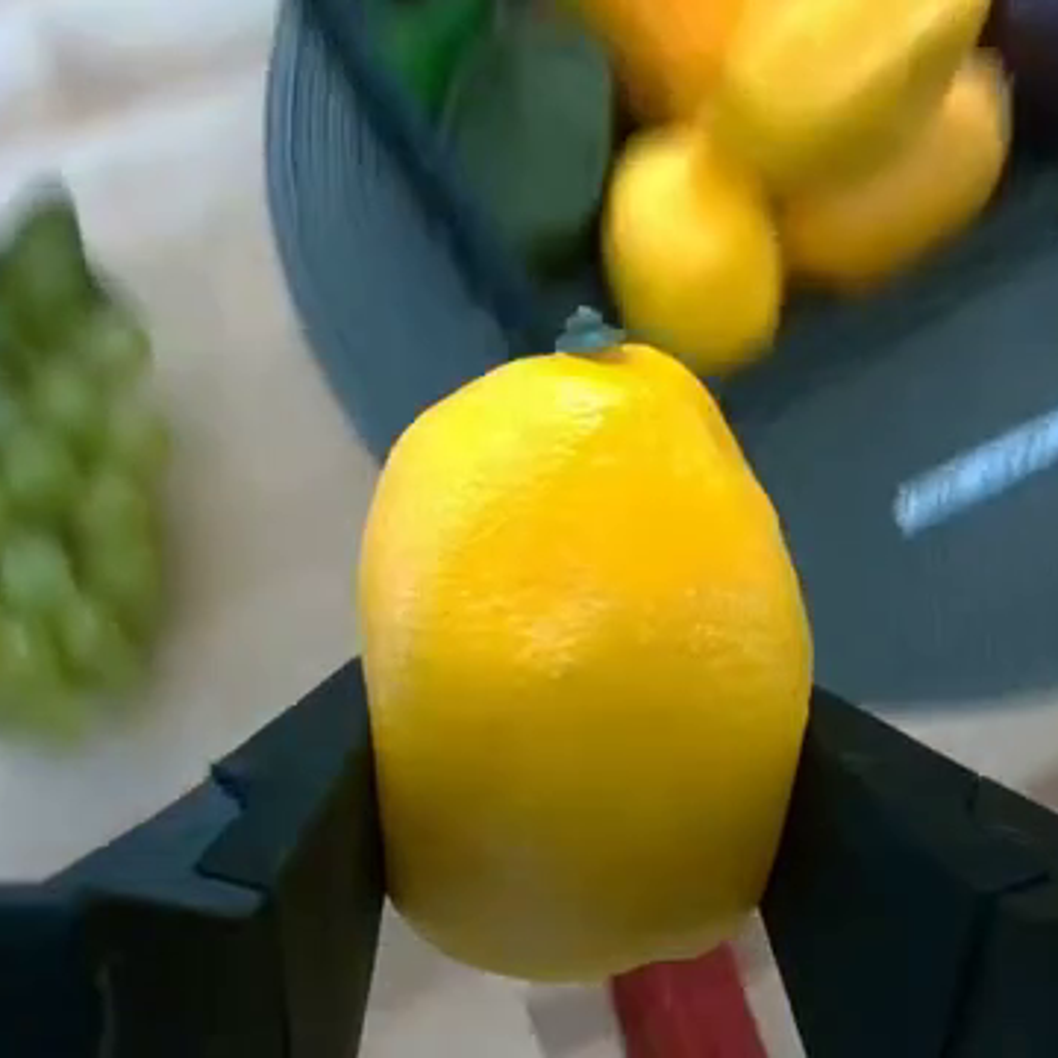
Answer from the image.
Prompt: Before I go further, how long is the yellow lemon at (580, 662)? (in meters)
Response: about 0.059 meters

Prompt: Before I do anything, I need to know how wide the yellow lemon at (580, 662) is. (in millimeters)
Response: about 40 millimeters

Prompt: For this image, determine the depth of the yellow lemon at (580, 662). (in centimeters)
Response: about 7.9 centimeters

